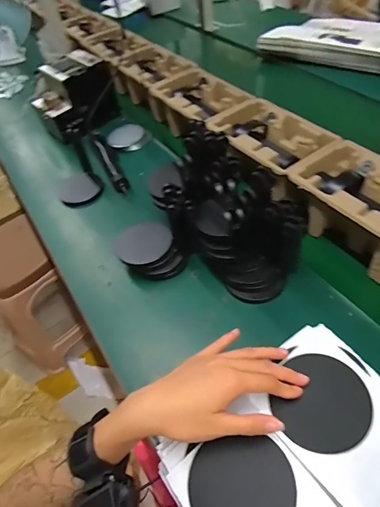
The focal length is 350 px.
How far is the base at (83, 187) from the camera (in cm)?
80.0
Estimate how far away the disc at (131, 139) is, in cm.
88.9
